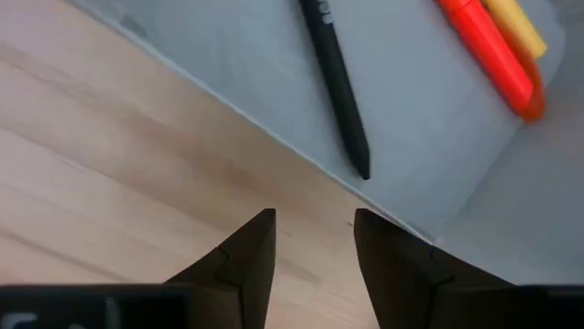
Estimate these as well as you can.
Could you estimate how far the black pen @ [336, 86] is from the camera, in m? Digits only.
Answer:
0.125
Roughly how far is the black pen @ [336, 86] from the spot at pixel [527, 186] in the actual scene, in m? Digits only.
Answer:
0.098
Has the orange marker @ [489, 53] got more than 0.3 m of space between it and the camera? Return a boolean.
Answer:
False
depth of the spot at pixel [451, 91]
Give it in m. Digits only.
Answer:
0.141
Estimate how far from the lens the spot at pixel [507, 164] is. Give it in m. Digits only.
Answer:
0.146
Estimate the real-world distance between the spot at pixel [352, 120] and the orange marker @ [489, 53]. Give it in m. Digits only.
Answer:
0.071
Could you work out the distance between the spot at pixel [157, 138] and the spot at pixel [507, 164], in m? Digits only.
Answer:
0.161
Find the depth of the spot at pixel [527, 186]. Give it in m. Digits only.
Answer:
0.135
